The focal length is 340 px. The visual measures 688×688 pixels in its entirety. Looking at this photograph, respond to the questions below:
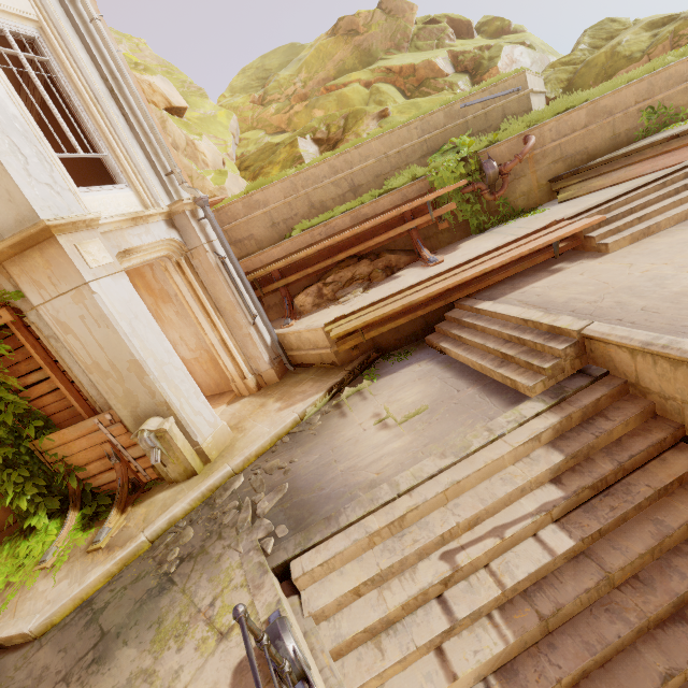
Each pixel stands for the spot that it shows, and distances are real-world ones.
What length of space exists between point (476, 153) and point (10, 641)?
1257 cm

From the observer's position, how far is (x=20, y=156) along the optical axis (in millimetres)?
4953

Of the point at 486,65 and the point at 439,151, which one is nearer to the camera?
the point at 439,151

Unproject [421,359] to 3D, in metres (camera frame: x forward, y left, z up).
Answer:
(7.02, -1.59, -0.32)

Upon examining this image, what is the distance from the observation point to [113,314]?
5422mm

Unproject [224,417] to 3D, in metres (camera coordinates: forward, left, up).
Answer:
(7.98, 2.78, -1.71)

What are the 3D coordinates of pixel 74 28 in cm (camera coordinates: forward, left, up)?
(627, 491, 575)

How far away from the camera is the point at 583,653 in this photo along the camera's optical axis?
304 centimetres

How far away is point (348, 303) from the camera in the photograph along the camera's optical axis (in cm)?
845

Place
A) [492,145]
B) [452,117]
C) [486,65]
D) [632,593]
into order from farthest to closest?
[486,65]
[452,117]
[492,145]
[632,593]

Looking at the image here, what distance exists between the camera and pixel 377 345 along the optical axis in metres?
7.85

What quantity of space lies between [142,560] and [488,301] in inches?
282

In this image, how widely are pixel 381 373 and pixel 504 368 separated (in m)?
2.58

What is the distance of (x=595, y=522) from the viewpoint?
11.8ft

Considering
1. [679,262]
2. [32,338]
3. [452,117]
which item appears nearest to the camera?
[679,262]

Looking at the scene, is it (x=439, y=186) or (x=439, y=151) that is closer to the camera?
(x=439, y=186)

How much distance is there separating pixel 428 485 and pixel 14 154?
7.25 metres

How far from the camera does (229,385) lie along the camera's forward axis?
9242mm

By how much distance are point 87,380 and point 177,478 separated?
229 cm

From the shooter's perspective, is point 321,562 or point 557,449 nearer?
point 321,562

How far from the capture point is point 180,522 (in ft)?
17.4

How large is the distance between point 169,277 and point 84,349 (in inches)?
107

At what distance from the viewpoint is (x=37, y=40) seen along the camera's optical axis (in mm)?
5941
